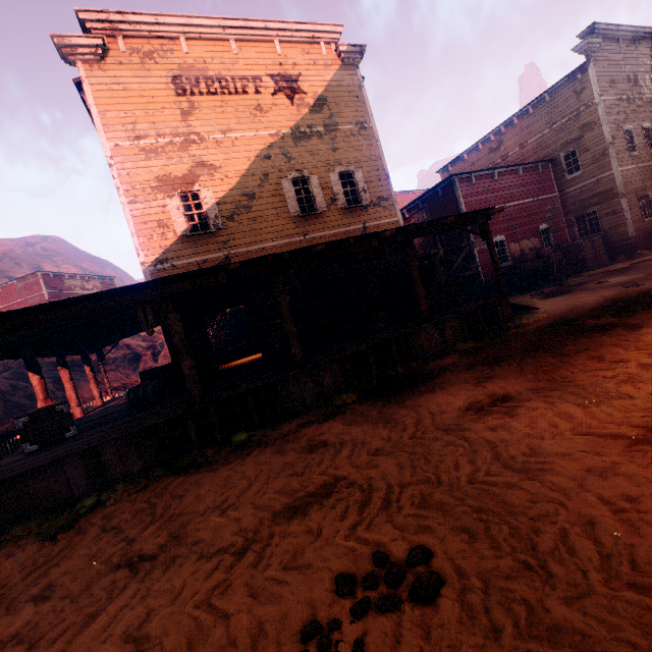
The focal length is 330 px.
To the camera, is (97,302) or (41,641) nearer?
(41,641)

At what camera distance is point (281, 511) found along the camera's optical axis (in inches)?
154

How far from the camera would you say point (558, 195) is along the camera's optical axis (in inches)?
829

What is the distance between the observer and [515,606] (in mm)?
2086

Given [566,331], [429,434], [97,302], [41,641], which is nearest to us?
[41,641]

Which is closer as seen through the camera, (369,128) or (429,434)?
(429,434)

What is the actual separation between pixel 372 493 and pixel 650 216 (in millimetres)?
25538

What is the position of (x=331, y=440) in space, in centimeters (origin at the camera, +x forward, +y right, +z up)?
(551, 9, -194)

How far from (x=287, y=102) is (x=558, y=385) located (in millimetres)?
12922

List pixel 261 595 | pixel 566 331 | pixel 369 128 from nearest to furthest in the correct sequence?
pixel 261 595 < pixel 566 331 < pixel 369 128

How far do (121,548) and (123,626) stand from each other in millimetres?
1544

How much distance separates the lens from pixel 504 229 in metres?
18.8

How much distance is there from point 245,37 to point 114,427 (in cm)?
1361

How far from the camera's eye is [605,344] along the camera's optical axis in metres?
6.27

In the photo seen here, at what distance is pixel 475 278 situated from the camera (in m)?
15.9

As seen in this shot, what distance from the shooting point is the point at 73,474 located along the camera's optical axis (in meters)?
6.16

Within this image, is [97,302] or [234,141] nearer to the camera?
[97,302]

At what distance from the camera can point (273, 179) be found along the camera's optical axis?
39.3 feet

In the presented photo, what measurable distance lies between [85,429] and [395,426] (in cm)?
811

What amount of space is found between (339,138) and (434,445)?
12.6 metres

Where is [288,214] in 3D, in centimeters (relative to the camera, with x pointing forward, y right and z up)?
(1209, -138, 414)

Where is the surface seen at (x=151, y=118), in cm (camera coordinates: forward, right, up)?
(1062, -569, 675)

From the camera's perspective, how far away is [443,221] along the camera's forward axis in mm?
9102
